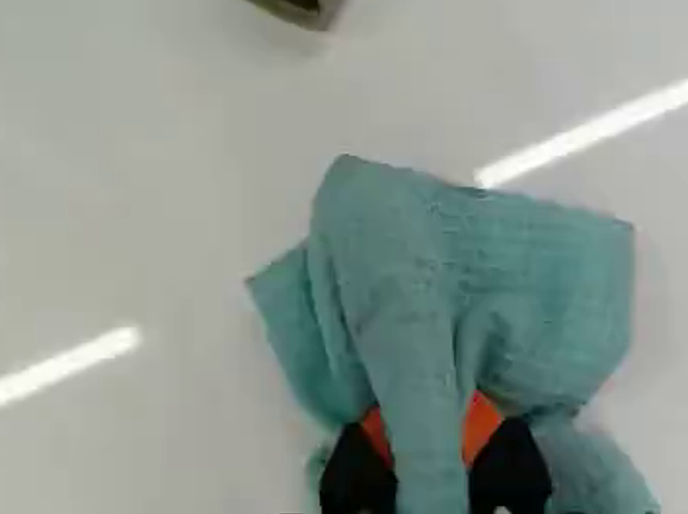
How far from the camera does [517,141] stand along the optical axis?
0.773ft

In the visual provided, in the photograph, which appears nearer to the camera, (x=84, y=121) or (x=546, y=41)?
(x=546, y=41)

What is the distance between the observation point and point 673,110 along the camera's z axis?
225mm

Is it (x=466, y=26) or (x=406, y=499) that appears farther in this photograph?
(x=466, y=26)

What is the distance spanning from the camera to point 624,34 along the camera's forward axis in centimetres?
24.4

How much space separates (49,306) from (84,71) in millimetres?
129

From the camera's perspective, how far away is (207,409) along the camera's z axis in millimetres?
221

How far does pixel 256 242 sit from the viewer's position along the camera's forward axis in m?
0.244

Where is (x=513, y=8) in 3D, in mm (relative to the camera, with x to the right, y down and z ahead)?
(92, -133, 260)

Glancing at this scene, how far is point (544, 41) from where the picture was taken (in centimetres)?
25.0

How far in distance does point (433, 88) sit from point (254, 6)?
0.110m

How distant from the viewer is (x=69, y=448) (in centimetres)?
22.8

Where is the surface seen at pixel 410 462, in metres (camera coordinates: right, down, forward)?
(0.016, 0.050, 0.107)

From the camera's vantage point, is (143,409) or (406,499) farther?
(143,409)

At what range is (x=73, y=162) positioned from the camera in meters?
0.276

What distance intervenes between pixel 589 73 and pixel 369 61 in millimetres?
116

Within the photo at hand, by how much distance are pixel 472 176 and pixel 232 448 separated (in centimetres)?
17.3
